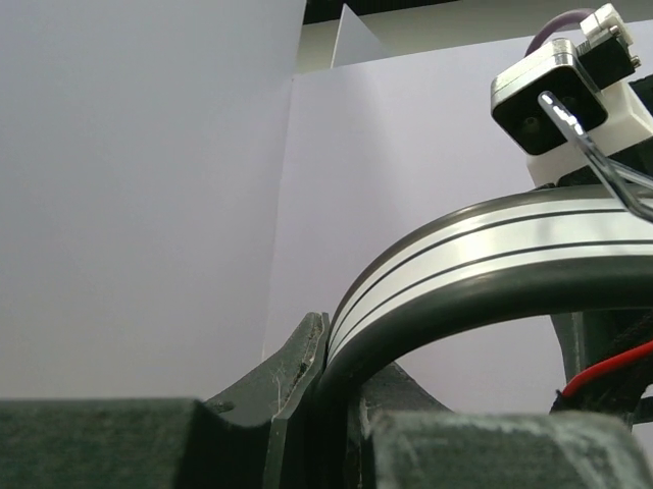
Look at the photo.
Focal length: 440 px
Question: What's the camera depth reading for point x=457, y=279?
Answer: It's 7.0 centimetres away.

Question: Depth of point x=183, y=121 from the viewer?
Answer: Depth: 67.3 centimetres.

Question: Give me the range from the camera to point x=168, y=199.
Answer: Roughly 66.1 centimetres.

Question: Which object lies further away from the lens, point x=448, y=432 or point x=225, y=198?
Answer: Farther: point x=225, y=198

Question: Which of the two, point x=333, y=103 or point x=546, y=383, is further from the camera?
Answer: Point x=333, y=103 sits farther back.

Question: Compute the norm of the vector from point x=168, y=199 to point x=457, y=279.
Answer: Around 64.6 centimetres.

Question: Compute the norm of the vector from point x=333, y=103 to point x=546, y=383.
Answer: Somewhere around 63.5 centimetres.

